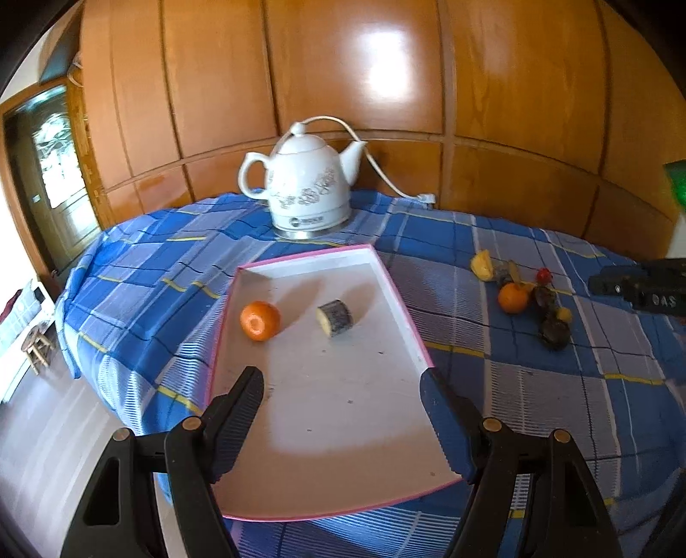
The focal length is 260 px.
1. I'd like to know the distance between the surface at (x=413, y=395) and the surface at (x=395, y=486).
The distance from the surface at (x=413, y=395) to the surface at (x=395, y=486) is 0.082 m.
2. I'd like to know the distance between the surface at (x=184, y=347) and the surface at (x=513, y=429).
The distance from the surface at (x=184, y=347) to the surface at (x=513, y=429) is 0.357 m.
3. I'd like to know the distance between the surface at (x=441, y=243) and the surface at (x=333, y=271).
The distance from the surface at (x=441, y=243) to the surface at (x=333, y=271) is 0.190 m.
4. Find the distance between the surface at (x=184, y=347) and the camera.
The distance between the camera and the surface at (x=184, y=347) comes out to 0.273 m.
